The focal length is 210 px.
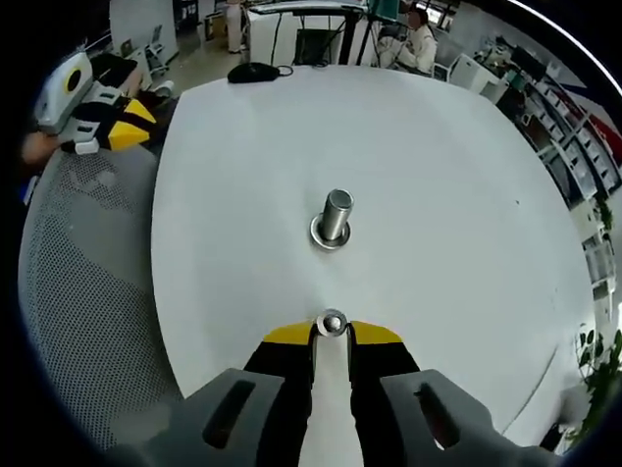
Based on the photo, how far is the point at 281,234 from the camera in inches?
7.81

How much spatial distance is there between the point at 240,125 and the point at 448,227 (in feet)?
1.049

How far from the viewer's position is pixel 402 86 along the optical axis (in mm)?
377

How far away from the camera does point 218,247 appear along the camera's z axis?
0.618ft

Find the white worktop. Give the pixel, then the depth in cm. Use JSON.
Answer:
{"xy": [439, 193], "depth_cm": 23.6}

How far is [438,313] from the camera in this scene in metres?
0.173

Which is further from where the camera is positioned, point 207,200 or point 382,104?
point 382,104

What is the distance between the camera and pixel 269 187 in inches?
8.67

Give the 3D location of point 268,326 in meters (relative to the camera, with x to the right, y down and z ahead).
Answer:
(-0.037, 0.079, 0.163)

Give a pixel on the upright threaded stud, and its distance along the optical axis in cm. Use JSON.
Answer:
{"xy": [336, 215], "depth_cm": 14.6}

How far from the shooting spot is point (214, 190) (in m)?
0.215

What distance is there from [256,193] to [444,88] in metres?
0.682

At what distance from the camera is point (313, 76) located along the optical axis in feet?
1.164

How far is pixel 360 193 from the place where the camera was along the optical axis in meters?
0.224

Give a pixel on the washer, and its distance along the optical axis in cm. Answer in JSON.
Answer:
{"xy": [332, 323], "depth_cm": 12.5}

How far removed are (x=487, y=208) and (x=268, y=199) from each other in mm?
321

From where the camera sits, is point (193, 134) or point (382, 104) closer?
point (193, 134)

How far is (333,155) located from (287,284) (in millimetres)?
165

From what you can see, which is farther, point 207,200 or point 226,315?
point 207,200

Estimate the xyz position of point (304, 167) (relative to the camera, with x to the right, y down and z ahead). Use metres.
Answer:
(-0.008, -0.078, 0.235)
